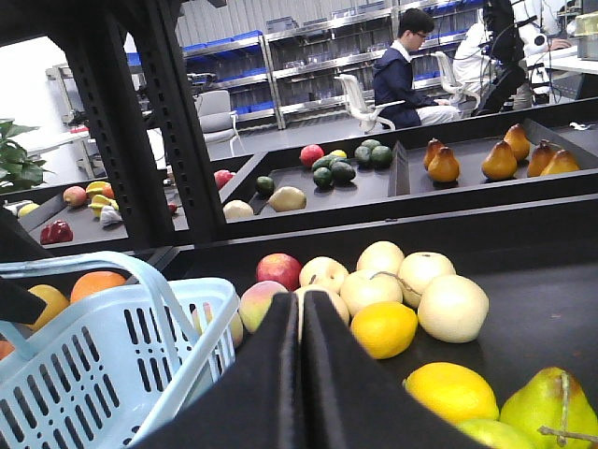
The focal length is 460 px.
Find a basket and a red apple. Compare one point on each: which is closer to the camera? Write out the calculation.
Basket: pixel (110, 369), depth ~ 54.1 cm
Red apple: pixel (312, 152), depth ~ 152.9 cm
Comparison: 54.1 < 152.9
Closer: basket
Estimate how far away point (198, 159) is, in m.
0.867
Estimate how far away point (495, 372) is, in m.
0.510
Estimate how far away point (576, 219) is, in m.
0.744
